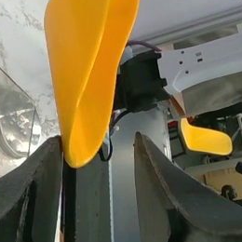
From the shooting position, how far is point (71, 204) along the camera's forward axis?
542mm

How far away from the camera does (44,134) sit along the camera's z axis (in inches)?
19.94

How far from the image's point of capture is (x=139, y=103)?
605 millimetres

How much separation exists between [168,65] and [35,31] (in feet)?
0.71

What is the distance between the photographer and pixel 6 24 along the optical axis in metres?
0.47

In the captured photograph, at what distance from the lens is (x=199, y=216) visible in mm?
69

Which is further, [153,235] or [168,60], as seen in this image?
[168,60]

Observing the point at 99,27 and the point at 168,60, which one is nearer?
the point at 99,27

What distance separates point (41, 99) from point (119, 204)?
0.28m

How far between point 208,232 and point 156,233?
43mm

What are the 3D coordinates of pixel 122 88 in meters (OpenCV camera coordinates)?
(0.002, -0.056, 0.625)

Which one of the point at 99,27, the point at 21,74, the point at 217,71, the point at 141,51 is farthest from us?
the point at 141,51

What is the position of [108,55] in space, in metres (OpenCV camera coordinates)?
(-0.007, -0.037, 0.205)

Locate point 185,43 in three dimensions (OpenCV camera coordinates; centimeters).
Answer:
(17.0, -20.6, 96.1)

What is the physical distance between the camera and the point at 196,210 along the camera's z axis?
7.5 cm

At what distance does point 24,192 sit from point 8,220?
19mm

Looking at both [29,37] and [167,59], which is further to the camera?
[167,59]

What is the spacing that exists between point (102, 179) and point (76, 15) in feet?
1.63

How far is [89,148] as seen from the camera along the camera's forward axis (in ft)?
0.58

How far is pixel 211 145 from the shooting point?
3578mm

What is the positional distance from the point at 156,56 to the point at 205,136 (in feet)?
10.12

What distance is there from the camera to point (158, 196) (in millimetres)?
86

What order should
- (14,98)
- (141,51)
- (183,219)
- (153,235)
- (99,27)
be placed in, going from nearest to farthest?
(183,219) < (153,235) < (99,27) < (14,98) < (141,51)
